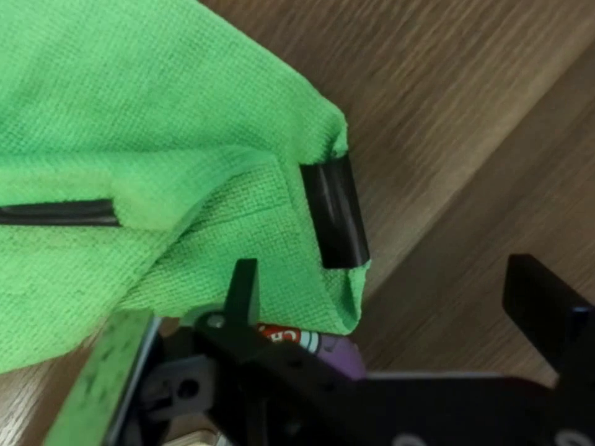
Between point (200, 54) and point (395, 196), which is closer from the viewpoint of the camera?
point (200, 54)

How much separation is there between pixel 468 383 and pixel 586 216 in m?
0.14

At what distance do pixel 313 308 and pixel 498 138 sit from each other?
4.01 inches

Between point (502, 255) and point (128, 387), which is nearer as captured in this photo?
point (128, 387)

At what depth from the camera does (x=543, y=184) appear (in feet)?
0.63

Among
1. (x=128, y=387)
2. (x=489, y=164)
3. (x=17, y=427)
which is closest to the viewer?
(x=128, y=387)

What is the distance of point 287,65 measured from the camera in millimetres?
164

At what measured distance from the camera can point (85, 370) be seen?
9.7 centimetres

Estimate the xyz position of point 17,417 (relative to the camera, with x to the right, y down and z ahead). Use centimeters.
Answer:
(-13.5, 9.5, 22.3)

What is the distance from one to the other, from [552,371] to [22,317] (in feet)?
0.82

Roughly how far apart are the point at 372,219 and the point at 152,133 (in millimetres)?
94

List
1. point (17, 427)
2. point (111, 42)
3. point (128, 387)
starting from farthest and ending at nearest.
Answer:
point (17, 427)
point (111, 42)
point (128, 387)

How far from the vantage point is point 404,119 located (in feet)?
0.57

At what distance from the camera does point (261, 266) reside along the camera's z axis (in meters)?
0.18

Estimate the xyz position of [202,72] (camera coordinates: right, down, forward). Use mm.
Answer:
(-34, -54, 163)

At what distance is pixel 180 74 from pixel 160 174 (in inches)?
1.46

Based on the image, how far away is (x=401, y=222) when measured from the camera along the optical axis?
195 mm

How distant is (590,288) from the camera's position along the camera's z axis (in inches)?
8.56

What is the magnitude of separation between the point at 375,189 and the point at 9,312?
149 millimetres

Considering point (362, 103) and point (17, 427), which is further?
point (17, 427)

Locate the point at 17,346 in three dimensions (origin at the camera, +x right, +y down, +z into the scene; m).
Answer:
(-0.108, 0.048, 0.178)

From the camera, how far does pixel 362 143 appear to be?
178 mm

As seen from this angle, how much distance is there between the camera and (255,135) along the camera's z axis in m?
0.17
